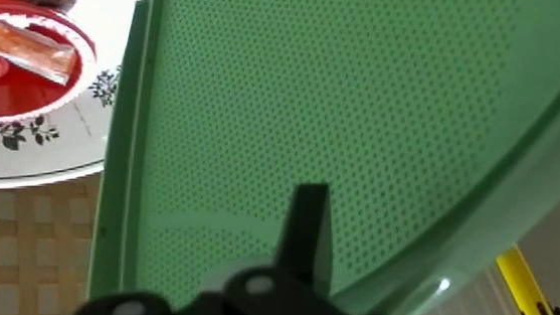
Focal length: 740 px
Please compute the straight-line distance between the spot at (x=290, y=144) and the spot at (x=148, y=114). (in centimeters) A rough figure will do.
9 cm.
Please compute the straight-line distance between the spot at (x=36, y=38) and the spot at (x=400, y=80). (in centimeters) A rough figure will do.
47 cm.
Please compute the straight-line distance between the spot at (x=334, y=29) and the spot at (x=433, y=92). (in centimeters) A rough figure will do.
5 cm.
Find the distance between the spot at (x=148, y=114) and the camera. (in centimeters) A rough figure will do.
30 cm.
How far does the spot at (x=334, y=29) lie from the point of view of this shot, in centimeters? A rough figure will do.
23 cm.
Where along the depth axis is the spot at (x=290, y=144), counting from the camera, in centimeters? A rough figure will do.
23 cm.
